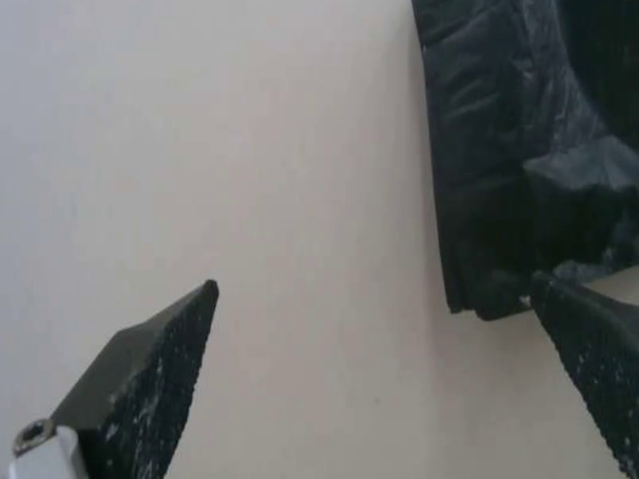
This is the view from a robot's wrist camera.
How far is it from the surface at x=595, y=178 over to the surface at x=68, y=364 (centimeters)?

71.8 cm

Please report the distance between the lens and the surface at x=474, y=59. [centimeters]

39.6 cm

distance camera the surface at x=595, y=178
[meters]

0.387 m

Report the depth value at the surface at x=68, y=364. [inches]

23.2 in

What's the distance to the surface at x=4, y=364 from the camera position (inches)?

23.9 in

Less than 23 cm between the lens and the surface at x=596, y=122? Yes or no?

no

